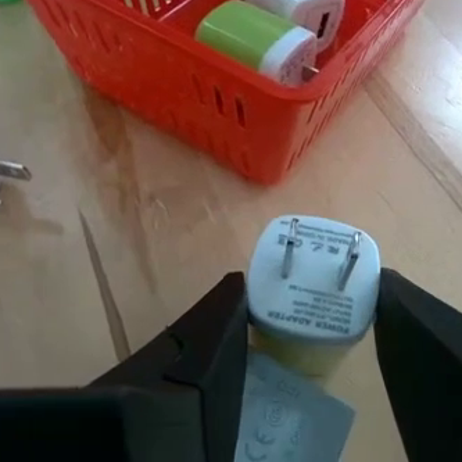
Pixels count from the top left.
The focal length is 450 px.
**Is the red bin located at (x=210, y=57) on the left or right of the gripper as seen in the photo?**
left

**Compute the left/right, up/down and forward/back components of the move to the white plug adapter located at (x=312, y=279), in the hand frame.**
left 0.1 inches, up 0.3 inches, back 0.2 inches

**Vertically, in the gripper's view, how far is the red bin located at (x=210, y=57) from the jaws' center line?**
up 2.2 inches

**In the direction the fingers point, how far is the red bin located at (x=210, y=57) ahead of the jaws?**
about 0.9 inches

